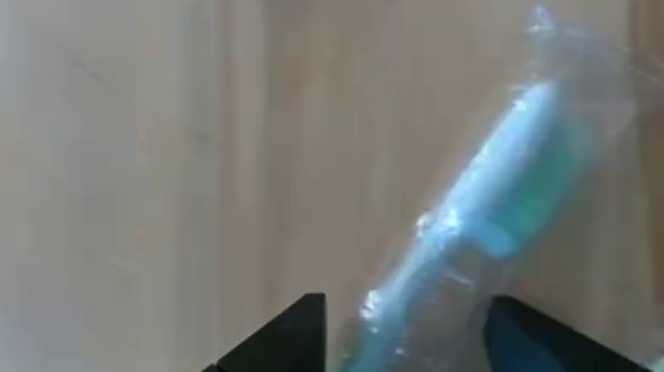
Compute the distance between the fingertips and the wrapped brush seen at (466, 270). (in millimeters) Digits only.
16

